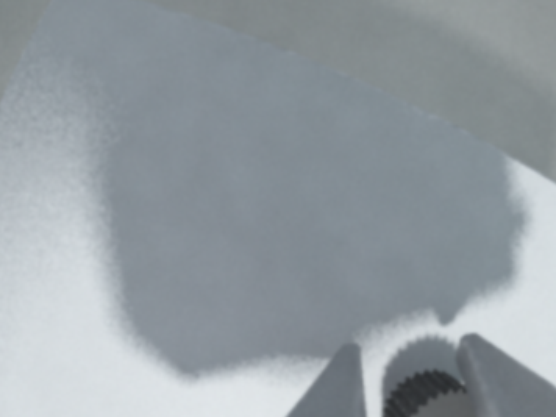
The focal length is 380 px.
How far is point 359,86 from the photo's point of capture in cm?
11.6

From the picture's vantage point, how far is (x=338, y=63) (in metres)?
0.82

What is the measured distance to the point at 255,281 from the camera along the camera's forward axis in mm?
113

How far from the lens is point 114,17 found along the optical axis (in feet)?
0.36

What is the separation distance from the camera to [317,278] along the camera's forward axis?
115mm

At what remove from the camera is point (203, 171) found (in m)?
0.11

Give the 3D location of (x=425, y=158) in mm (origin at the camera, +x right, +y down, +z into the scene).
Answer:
(48, -17, 117)

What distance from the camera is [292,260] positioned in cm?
11.4

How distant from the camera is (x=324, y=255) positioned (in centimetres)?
11.5

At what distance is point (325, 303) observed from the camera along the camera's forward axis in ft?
0.38

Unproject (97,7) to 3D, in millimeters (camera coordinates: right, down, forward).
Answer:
(-65, -69, 110)

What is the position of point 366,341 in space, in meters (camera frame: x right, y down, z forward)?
(0.028, 0.043, 0.115)
